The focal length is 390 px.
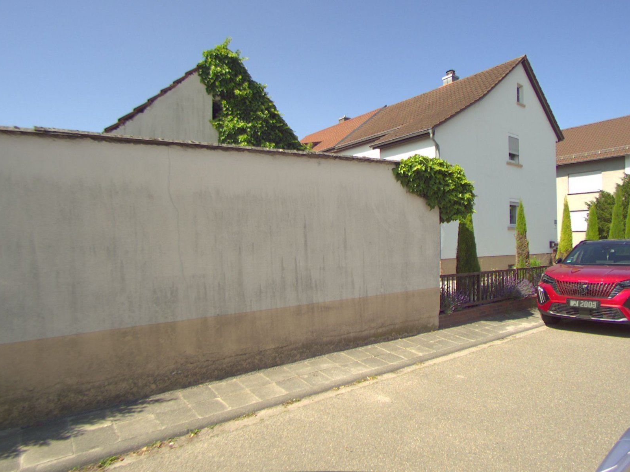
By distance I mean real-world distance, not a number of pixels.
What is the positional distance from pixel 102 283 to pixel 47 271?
43 centimetres

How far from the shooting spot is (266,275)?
4.69 m

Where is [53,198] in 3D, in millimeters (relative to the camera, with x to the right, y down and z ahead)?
(-2275, -314, 3496)

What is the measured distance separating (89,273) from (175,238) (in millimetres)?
810

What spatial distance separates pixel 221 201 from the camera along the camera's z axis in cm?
437

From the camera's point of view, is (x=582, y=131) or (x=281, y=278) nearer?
(x=281, y=278)

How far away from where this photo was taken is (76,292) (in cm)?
356

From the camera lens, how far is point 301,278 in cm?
496

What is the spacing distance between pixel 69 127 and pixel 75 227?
33.1 inches

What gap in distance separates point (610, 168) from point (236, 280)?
3158 cm

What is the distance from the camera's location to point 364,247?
18.4ft

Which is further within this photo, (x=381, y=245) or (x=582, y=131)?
(x=582, y=131)

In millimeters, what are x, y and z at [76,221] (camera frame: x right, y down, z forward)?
(-2133, -127, 3581)

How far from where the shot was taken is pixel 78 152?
3.62 m

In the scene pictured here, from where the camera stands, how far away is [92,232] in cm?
367

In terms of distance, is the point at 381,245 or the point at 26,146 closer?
the point at 26,146

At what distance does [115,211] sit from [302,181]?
217 centimetres

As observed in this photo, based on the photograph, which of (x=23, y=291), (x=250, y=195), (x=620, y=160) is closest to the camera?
(x=23, y=291)

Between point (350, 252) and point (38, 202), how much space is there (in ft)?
11.6

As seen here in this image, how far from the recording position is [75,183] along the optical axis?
11.8 ft

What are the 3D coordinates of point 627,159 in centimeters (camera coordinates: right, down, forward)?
(2148, -505, 2597)

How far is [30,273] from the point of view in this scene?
339cm

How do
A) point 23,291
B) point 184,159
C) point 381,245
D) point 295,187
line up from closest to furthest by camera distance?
point 23,291 < point 184,159 < point 295,187 < point 381,245
